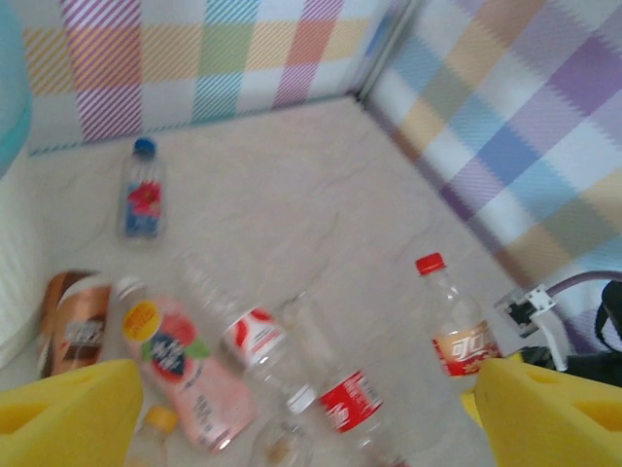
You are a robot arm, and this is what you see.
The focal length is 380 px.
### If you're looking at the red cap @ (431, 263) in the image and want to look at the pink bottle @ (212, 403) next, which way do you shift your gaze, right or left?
left

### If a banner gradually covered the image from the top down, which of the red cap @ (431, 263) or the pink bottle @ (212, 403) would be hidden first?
the red cap

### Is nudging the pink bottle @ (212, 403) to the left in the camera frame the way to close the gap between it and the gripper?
no

